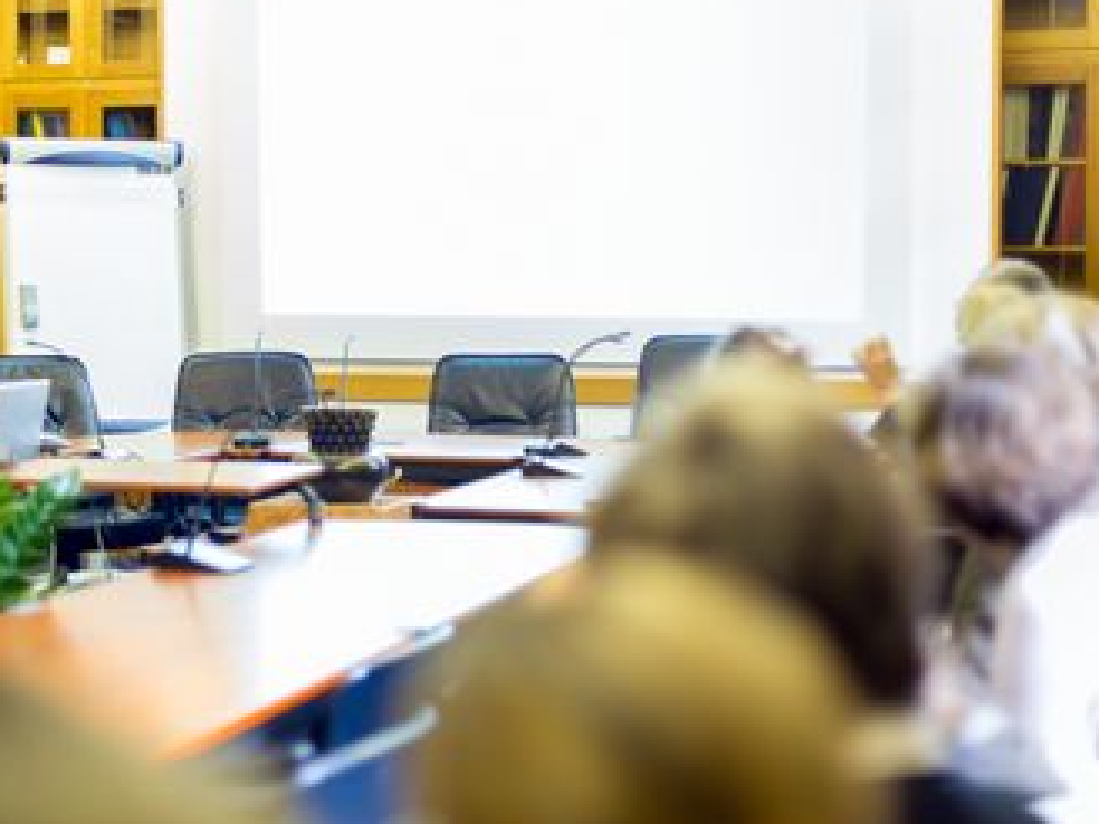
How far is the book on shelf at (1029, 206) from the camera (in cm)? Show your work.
Opposite edges: (1030, 166), (1026, 246)
Physical size: about 29.2 cm
Size in the image = sqrt((1030 - 1026)^2 + (246 - 166)^2) = 80 px
Focal length: about 2170 px
Distance from the camera = focal length * physical size / size in the image = 2170 * 29.2 / 80 = 792.0 cm
